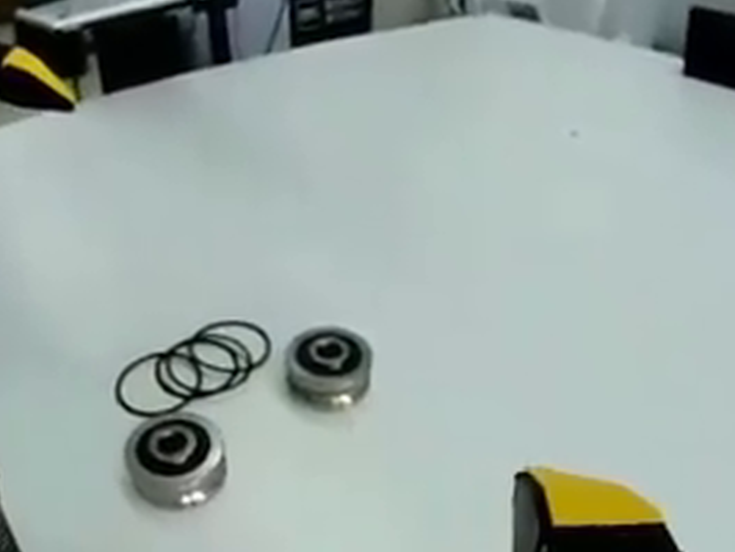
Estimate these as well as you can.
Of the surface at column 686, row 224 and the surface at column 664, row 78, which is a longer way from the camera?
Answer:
surface at column 664, row 78
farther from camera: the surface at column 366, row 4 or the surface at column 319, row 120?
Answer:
surface at column 366, row 4
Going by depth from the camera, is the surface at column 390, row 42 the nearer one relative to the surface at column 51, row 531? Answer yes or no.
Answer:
no
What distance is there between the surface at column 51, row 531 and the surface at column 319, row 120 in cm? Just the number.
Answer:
46
